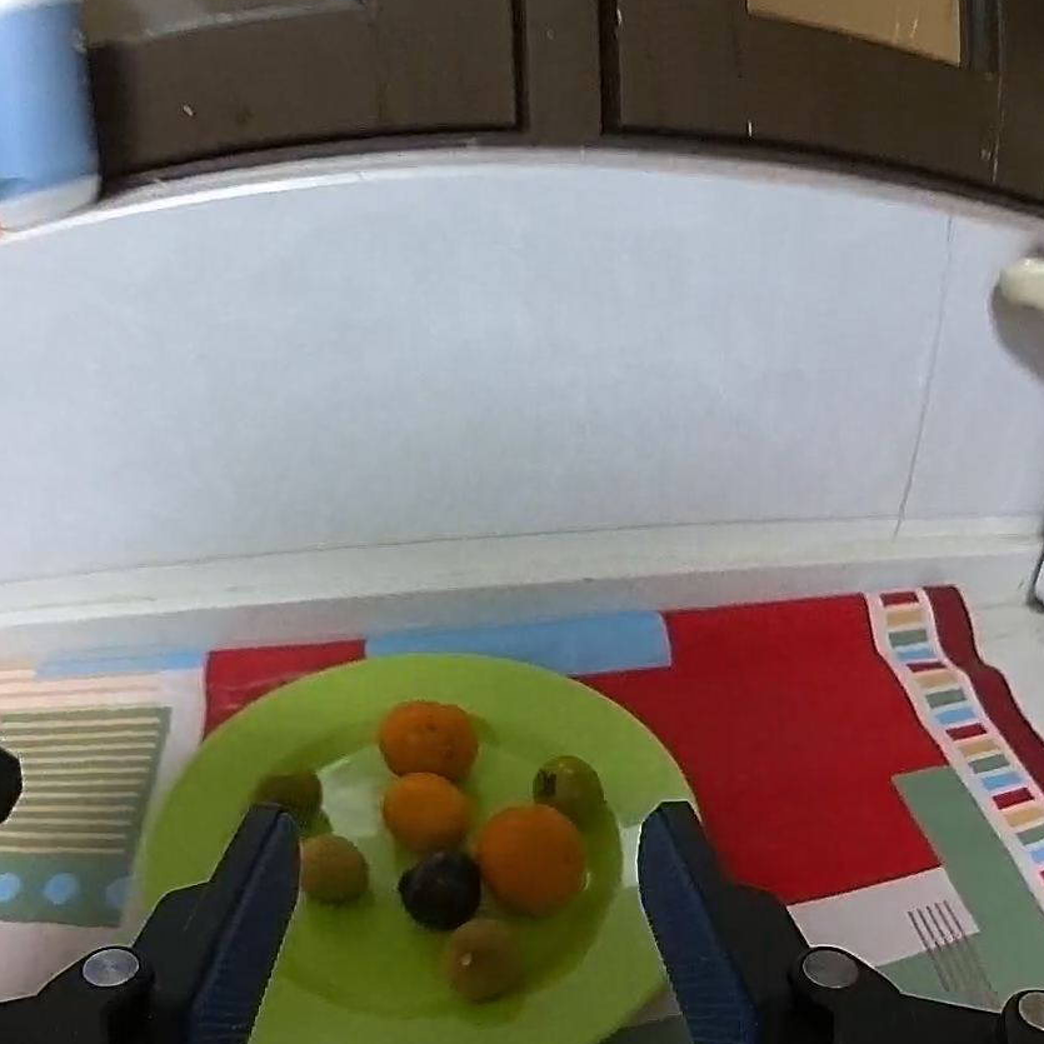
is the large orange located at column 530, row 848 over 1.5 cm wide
Yes

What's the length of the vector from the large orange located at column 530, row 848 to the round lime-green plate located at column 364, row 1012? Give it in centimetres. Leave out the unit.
8.2

